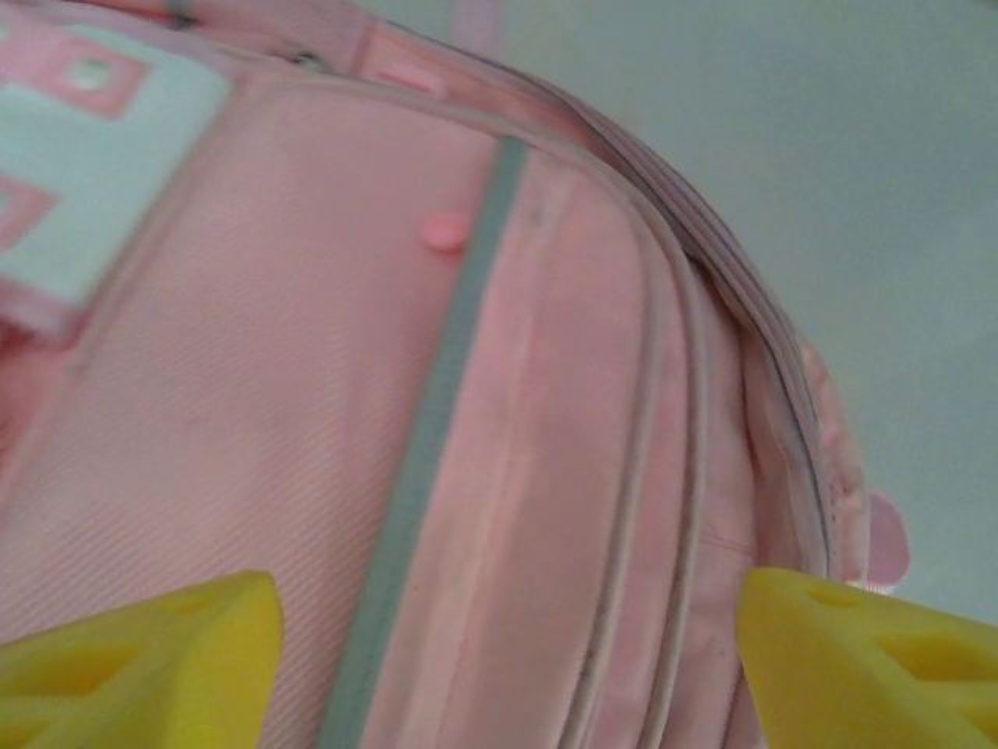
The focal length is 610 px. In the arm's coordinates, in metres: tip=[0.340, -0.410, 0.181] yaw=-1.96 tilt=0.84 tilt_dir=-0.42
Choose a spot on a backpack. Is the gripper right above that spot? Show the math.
Backpack: pixel (376, 328)
Where the gripper would land: (503, 603)
Gap right in the picture ≈ -0.035 m
Gap up in the picture ≈ 0.073 m
Picture right, in the arm's axes = (cos(yaw), sin(yaw)) = (cos(-1.96), sin(-1.96)) = (-0.379, -0.925)
Picture up, in the arm's axes = (-sin(yaw), cos(yaw)) = (0.925, -0.379)
Move = gap right · picture right + gap up · picture up = -0.035 · (-0.379, -0.925) + 0.073 · (0.925, -0.379) = (0.081, 0.005) m
New position = tip + move = (0.340, -0.410) + (0.081, 0.005) = (0.421, -0.405) m
Length of the move = √(0.081² + 0.005²) = 0.081 m
Lined up (within 0.02 m)? 0.081 ≥ 0.02, so no
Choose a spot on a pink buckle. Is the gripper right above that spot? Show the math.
Pink buckle: pixel (25, 203)
Where the gripper would land: (503, 603)
Gap right in the picture ≈ -0.137 m
Gap up in the picture ≈ 0.108 m
Picture right, in the arm's axes = (cos(yaw), sin(yaw)) = (cos(-1.96), sin(-1.96)) = (-0.379, -0.925)
Picture up, in the arm's axes = (-sin(yaw), cos(yaw)) = (0.925, -0.379)
Move = gap right · picture right + gap up · picture up = -0.137 · (-0.379, -0.925) + 0.108 · (0.925, -0.379) = (0.152, 0.086) m
New position = tip + move = (0.340, -0.410) + (0.152, 0.086) = (0.492, -0.324) m
Length of the move = √(0.152² + 0.086²) = 0.175 m
Lined up (within 0.02 m)? 0.175 ≥ 0.02, so no
